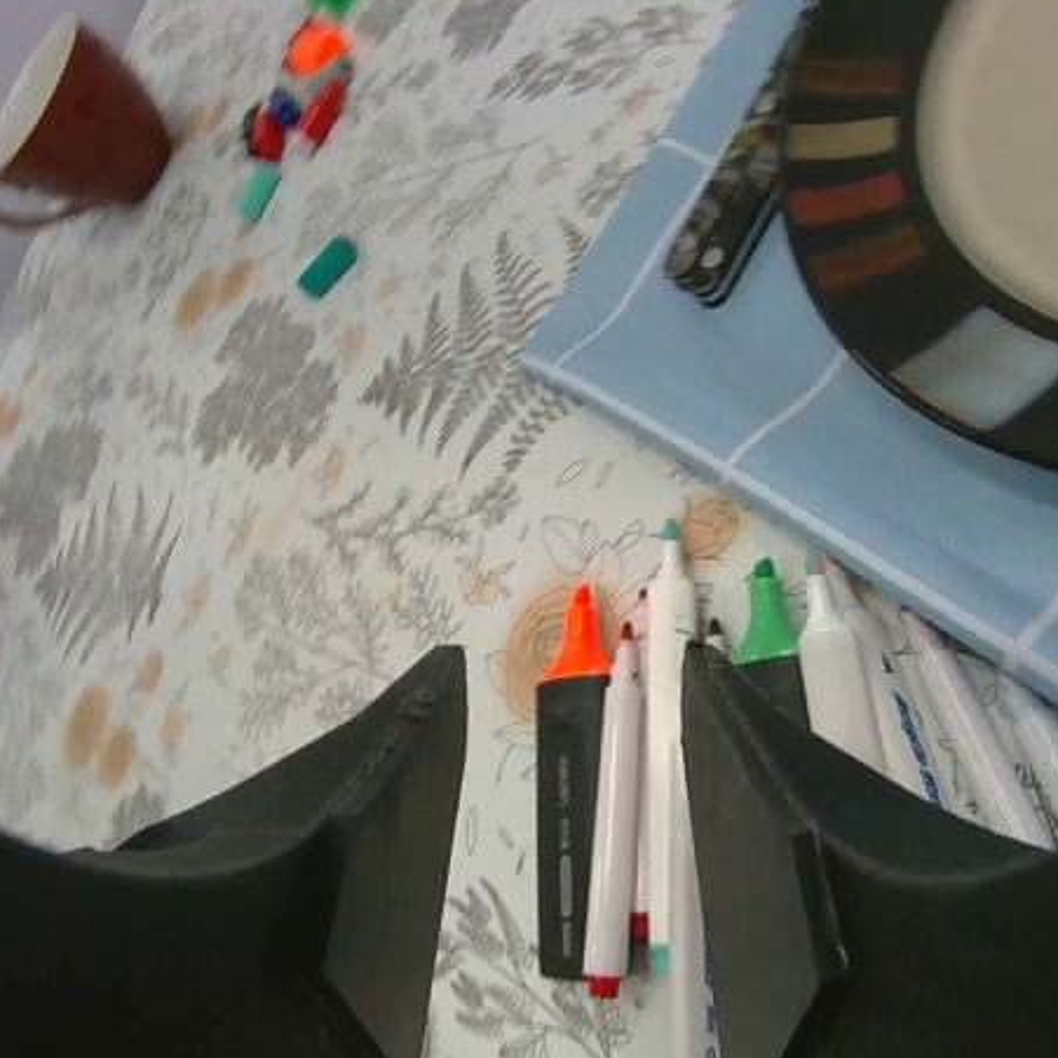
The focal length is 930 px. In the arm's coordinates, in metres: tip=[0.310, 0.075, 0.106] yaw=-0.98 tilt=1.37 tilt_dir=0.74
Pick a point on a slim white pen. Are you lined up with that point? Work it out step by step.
Slim white pen: pixel (1000, 794)
Going straight down, the gripper lands at: (797, 763)
Offset right in the image ~ 0.044 m
Offset up in the image ~ -0.012 m
Image right, in the arm's axes = (cos(yaw), sin(yaw)) = (cos(-0.98), sin(-0.98)) = (0.557, -0.830)
Image up, in the arm's axes = (-sin(yaw), cos(yaw)) = (0.830, 0.557)
Move = offset right * image right + offset up * image up = 0.044 * (0.557, -0.830) + (-0.012) * (0.830, 0.557) = (0.015, -0.043) m
New position = tip + move = (0.310, 0.075) + (0.015, -0.043) = (0.325, 0.032) m
Length of the move = sqrt(0.015**2 + (-0.043)**2) = 0.046 m
Lined up (within 0.02 m)? 0.046 >= 0.02, so no
